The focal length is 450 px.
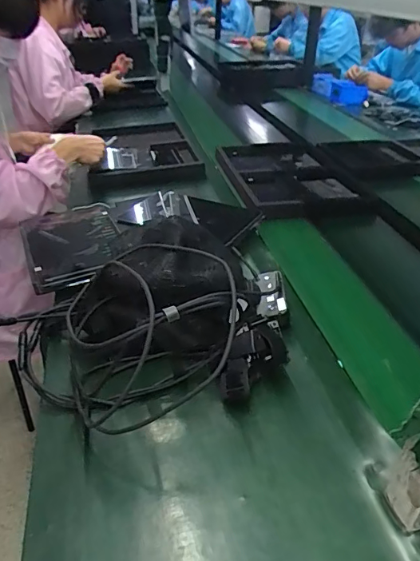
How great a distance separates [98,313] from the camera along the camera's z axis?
23.39 inches

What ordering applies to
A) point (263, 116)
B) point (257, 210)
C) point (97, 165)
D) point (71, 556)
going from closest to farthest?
point (71, 556) → point (257, 210) → point (97, 165) → point (263, 116)

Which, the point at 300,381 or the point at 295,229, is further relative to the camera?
the point at 295,229

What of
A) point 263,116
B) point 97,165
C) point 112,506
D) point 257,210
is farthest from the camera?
point 263,116

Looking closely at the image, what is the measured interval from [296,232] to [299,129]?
5.249ft

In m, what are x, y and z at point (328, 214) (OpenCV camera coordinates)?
(0.265, -0.147, 1.002)

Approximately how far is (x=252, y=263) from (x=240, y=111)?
1301mm

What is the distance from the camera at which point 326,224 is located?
1020 mm

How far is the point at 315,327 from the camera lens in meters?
0.66

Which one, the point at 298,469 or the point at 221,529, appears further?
the point at 298,469

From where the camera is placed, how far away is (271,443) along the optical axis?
50.9cm

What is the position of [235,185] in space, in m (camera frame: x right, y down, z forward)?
(0.066, -0.241, 1.144)

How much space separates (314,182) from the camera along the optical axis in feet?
3.75

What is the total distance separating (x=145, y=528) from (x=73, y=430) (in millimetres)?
146

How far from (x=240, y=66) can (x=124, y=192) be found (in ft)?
5.21

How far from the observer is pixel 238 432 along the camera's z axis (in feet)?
1.72

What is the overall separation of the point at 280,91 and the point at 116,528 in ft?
7.73

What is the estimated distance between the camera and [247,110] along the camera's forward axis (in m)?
1.87

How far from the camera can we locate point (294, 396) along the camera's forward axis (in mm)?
560

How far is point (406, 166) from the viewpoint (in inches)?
46.07

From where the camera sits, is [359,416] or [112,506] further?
[359,416]

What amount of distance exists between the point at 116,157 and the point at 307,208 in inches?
23.30

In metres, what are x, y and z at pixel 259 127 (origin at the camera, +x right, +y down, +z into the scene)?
(0.211, -0.645, 1.895)
